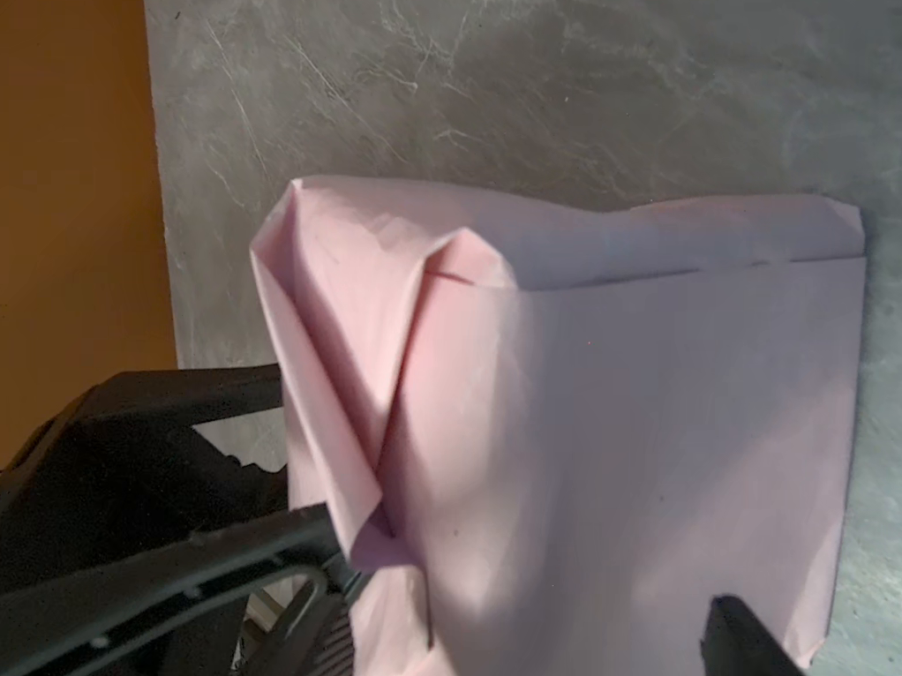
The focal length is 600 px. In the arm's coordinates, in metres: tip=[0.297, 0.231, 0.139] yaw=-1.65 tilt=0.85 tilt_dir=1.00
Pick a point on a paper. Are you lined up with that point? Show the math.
Paper: pixel (662, 417)
Going straight down, the gripper lands at: (520, 626)
Offset right in the picture ≈ 0.009 m
Offset up in the picture ≈ 0.028 m
Picture right, in the arm's axes = (cos(yaw), sin(yaw)) = (cos(-1.65), sin(-1.65)) = (-0.079, -0.997)
Picture up, in the arm's axes = (-sin(yaw), cos(yaw)) = (0.997, -0.079)
Move = offset right × picture right + offset up × picture up = 0.009 × (-0.079, -0.997) + 0.028 × (0.997, -0.079) = (0.027, -0.011) m
Goal = tip + move = (0.297, 0.231) + (0.027, -0.011) = (0.324, 0.220) m
Distance to move = √(0.027² + (-0.011)²) = 0.029 m
Lined up (within 0.02 m)? 0.029 ≥ 0.02, so no
